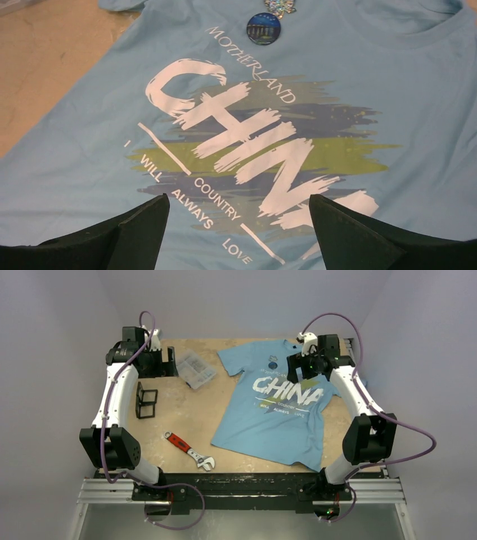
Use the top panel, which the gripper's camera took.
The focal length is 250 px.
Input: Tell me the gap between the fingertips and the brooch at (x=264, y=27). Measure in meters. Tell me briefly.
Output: Estimated at 0.247 metres.
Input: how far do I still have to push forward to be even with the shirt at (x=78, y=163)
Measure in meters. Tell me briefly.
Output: Close to 0.136 metres.
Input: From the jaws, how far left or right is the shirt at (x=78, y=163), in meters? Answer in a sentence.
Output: That's 0.216 metres to the left.
